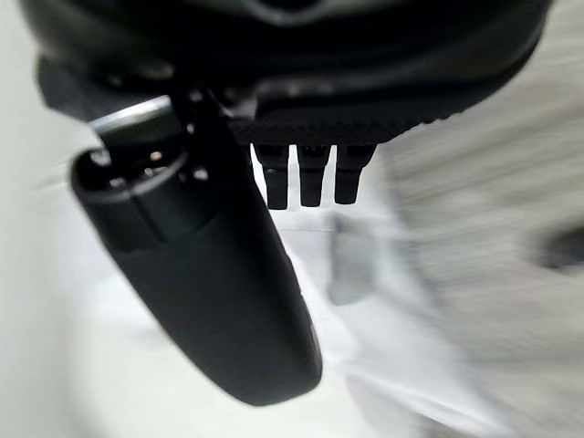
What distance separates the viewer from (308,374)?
10.3 cm

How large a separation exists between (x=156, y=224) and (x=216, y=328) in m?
0.038

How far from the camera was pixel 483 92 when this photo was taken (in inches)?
2.70

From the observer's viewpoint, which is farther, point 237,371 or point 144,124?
point 237,371

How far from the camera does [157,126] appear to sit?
5.7 centimetres

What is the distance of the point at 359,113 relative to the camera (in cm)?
6.8

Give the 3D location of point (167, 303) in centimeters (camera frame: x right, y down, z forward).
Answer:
(-3.4, 2.0, 7.5)

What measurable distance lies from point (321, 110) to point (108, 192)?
0.051 metres

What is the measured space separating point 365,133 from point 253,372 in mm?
85

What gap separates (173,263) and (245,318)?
0.027 meters

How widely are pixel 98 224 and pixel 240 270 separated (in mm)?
34

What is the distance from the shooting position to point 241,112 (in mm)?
65

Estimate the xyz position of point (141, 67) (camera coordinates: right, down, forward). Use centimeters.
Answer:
(-3.0, -3.2, 5.5)

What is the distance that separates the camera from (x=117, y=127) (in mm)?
57

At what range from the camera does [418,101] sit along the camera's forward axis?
0.066 m

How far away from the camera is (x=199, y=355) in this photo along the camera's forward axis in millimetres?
88

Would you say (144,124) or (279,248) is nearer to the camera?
(144,124)

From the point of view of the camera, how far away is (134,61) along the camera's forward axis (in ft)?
0.179

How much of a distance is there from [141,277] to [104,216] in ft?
0.060

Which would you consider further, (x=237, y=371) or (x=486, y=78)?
(x=237, y=371)

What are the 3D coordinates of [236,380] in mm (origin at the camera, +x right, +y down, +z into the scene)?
(-19, 53, 97)
